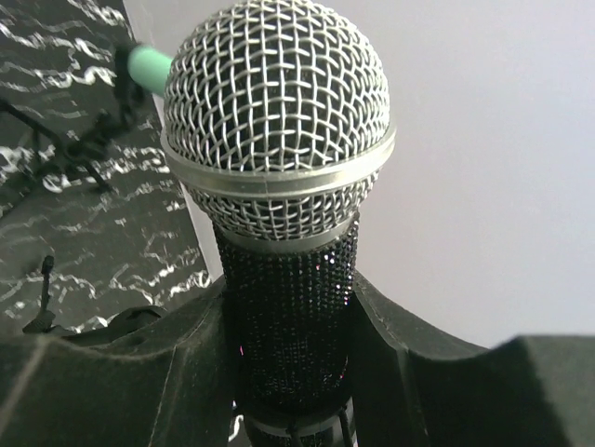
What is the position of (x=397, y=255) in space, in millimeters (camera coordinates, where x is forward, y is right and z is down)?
(493, 134, 38)

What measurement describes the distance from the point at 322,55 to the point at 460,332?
1.604ft

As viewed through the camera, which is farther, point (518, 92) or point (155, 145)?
point (155, 145)

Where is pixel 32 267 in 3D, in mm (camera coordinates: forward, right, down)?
(418, -309, 47)

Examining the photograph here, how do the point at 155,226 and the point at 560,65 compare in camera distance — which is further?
the point at 155,226

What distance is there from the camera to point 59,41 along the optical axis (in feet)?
1.643

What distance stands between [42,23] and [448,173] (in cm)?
56.7

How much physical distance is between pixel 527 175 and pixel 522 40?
0.141 metres

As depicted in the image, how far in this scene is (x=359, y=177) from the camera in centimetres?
7.3

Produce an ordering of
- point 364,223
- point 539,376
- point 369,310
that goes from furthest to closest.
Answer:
point 364,223
point 369,310
point 539,376

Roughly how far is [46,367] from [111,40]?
678 mm

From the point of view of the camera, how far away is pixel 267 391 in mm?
113

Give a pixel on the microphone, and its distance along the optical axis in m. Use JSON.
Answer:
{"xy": [280, 140], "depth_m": 0.065}

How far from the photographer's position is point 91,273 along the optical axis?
18.69 inches

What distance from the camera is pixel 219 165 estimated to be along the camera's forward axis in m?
0.068

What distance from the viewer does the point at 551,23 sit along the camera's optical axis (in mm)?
364

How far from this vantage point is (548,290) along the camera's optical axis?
0.412 m

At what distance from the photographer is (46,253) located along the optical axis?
43.4 cm
